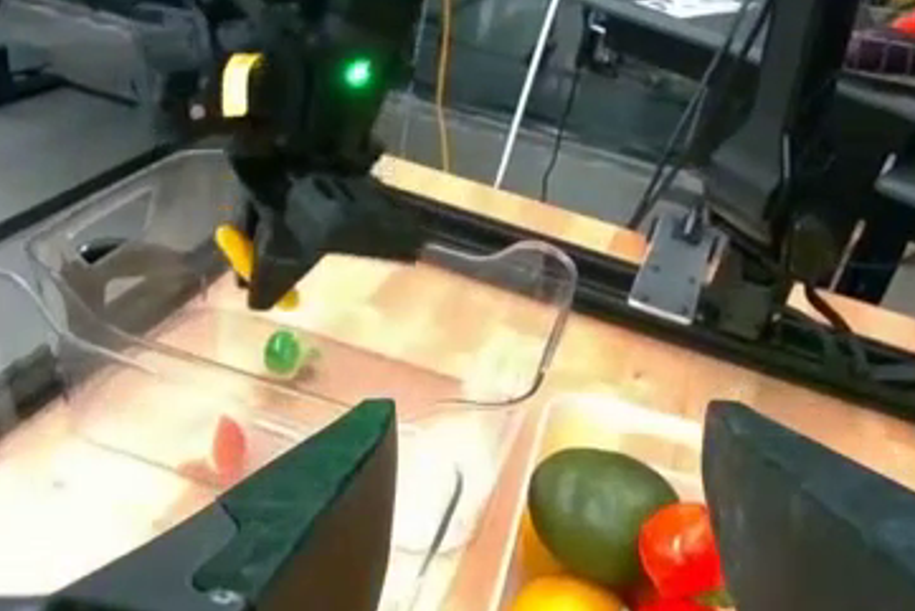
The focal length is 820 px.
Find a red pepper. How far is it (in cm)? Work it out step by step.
Location: (683, 564)
Opposite edges: (667, 505), (690, 596)
Span in the image = √((690 - 667)² + (596 - 505)²) = 94 px
True span ≈ 3.2 cm
Depth = focal length · true span / span in the image = 820 · 3.2 / 94 = 27.9 cm
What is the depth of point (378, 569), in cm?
9.5
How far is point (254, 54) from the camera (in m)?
0.334
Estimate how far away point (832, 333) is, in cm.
62.2
